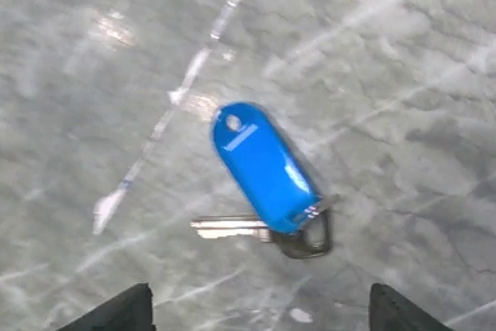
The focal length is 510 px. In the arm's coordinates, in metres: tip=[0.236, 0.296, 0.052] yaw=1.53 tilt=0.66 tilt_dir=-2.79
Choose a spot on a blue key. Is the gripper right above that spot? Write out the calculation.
Blue key: pixel (255, 151)
Going straight down, the gripper lands at: (293, 256)
Error right in the image: about -0.013 m
Error up in the image: about 0.039 m
Image right, in the arm's axes = (cos(yaw), sin(yaw)) = (cos(1.53), sin(1.53)) = (0.041, 0.999)
Image up, in the arm's axes = (-sin(yaw), cos(yaw)) = (-0.999, 0.041)
Move = error right * image right + error up * image up = -0.013 * (0.041, 0.999) + 0.039 * (-0.999, 0.041) = (-0.039, -0.011) m
Goal = tip + move = (0.236, 0.296) + (-0.039, -0.011) = (0.197, 0.285) m
Length of the move = sqrt((-0.039)^2 + (-0.011)^2) = 0.041 m
Lined up (within 0.02 m)? 0.041 >= 0.02, so no
